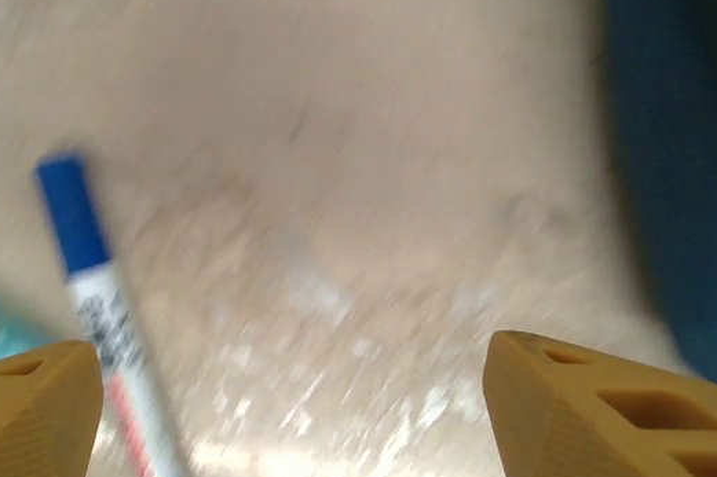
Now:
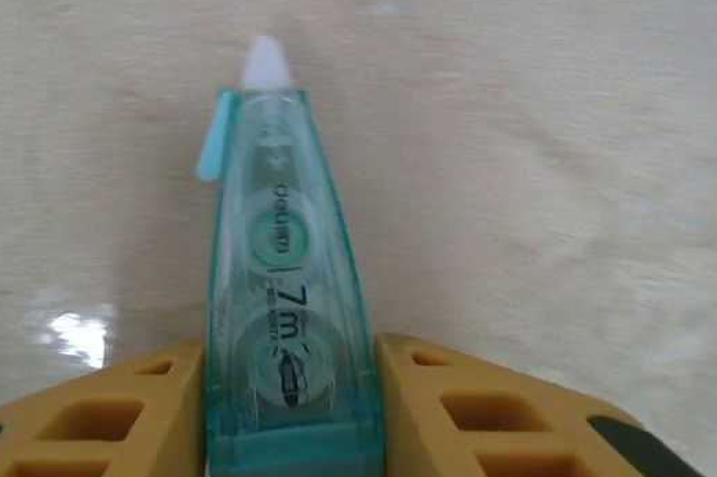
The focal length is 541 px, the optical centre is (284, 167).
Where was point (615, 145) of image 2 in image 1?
[142, 160]
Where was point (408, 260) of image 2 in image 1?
[43, 265]
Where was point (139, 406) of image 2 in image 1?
on the gripper
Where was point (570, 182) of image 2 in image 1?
[123, 189]
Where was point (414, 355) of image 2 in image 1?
on the gripper
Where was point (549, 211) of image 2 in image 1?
[117, 209]
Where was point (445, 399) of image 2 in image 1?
on the gripper
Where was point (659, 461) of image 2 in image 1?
on the gripper
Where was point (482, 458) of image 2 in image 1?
on the gripper
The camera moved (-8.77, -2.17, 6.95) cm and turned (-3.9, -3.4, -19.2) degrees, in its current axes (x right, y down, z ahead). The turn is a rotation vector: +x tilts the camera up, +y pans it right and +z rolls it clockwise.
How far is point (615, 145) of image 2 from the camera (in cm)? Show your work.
Match in image 1: (142, 160)
Lens distortion: small
Corrected for the turn = (142, 160) rotated by (3.9, 3.4, 19.2) degrees = (191, 83)
Disparity in x = 191 - 615 = -424 px
Pixels from centre = 191 - 284 = -93 px
Depth = (focal length * move right - pixels from centre * move ahead) / disparity = (541 * (-8.77) - (-93) * 6.95) / (-424) = (-4744.57 - (-646.35)) / (-424) = -4098.22 / (-424) = 9.7 cm
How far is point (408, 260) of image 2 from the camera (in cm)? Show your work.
Match in image 1: (43, 265)
Lens distortion: small
Corrected for the turn = (43, 265) rotated by (3.9, 3.4, 19.2) degrees = (69, 149)
Disparity in x = 69 - 408 = -339 px
Pixels from centre = 69 - 284 = -215 px
Depth = (focal length * move right - pixels from centre * move ahead) / disparity = (541 * (-8.77) - (-215) * 6.95) / (-339) = (-4744.57 - (-1494.25)) / (-339) = -3250.32 / (-339) = 9.6 cm
